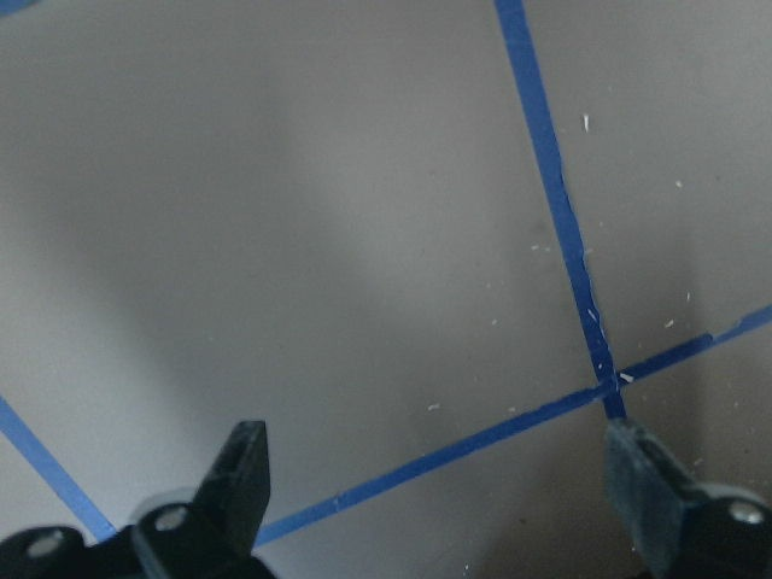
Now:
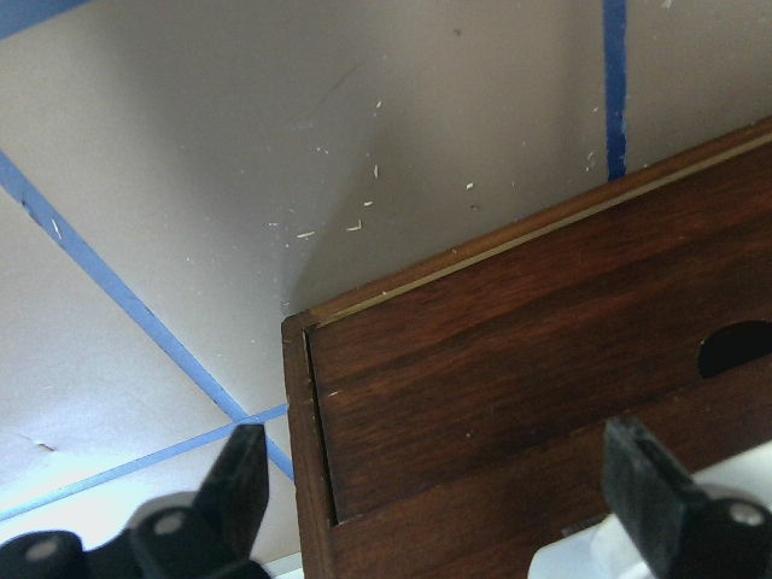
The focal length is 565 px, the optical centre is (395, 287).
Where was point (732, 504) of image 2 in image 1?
on the gripper
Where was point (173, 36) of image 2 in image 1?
[327, 551]
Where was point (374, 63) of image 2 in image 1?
[464, 547]
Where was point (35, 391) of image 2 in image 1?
out of view
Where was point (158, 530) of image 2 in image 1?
on the gripper
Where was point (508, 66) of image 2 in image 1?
[563, 536]
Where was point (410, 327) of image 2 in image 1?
out of view
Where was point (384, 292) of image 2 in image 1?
out of view
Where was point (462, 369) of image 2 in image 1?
out of view
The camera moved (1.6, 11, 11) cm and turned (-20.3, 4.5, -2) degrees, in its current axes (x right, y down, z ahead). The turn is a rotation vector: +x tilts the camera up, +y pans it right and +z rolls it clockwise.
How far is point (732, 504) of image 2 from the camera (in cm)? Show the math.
In image 1: it moves with the camera, so can't triangulate
Estimated depth ≈ 9.7 cm
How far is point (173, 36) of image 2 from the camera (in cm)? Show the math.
In image 1: (327, 551)
Lens distortion: small
With the camera's turn undone = (327, 551) rotated by (20.3, -4.5, 2) degrees = (284, 333)
Disparity in y = 333 − 36 = 297 px
Pixels from centre = 333 − 287 = 46 px
Depth = (focal length × move down − pixels from centre × move ahead) / disparity = (565 × 11 − 46 × 11) / 297 = (6215 − 506) / 297 = 5709 / 297 = 19.2 cm
